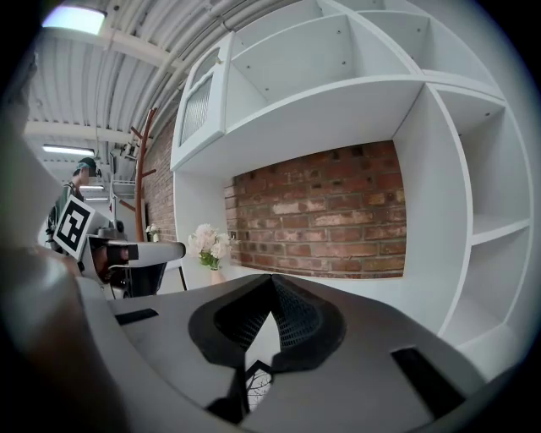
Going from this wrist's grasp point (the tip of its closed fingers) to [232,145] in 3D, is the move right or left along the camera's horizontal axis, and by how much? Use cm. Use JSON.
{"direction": "left", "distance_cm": 10.0}

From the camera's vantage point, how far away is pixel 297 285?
8.8 cm

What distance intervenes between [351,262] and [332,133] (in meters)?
0.445

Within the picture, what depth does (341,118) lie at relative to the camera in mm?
224

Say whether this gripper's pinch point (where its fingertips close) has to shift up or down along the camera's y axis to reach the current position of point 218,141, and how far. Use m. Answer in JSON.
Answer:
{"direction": "up", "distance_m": 0.238}

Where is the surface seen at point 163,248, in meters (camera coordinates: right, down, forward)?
(-0.150, 0.049, 0.144)

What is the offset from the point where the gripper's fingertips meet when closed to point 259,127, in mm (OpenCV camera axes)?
(-20, -247, 149)

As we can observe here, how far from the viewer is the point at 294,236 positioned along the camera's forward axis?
532 millimetres

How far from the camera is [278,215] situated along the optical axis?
22.29 inches

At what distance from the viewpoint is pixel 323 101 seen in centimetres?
17.8

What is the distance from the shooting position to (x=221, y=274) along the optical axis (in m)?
0.453

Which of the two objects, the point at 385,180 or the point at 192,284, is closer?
the point at 385,180

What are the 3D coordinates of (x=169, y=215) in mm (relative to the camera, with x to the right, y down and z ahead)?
(-1172, 20, 1249)

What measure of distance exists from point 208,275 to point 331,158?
27.27 inches

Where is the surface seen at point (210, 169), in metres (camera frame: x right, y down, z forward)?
(-0.241, -0.174, 0.464)

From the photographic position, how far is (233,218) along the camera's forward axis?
703 mm

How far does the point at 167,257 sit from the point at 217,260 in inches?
11.33

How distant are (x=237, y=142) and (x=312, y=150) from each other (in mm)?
241

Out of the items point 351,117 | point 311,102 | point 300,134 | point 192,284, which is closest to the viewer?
point 311,102

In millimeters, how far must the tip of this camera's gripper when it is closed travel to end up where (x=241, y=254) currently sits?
628

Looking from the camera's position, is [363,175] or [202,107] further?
[363,175]

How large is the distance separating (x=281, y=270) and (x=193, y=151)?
578 millimetres

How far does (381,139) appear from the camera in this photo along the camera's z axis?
288 mm

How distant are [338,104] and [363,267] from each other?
0.516 metres

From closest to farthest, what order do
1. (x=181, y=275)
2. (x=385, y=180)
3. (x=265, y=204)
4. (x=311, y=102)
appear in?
(x=311, y=102) < (x=385, y=180) < (x=265, y=204) < (x=181, y=275)

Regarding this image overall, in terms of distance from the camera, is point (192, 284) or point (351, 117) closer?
point (351, 117)

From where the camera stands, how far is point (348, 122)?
0.764ft
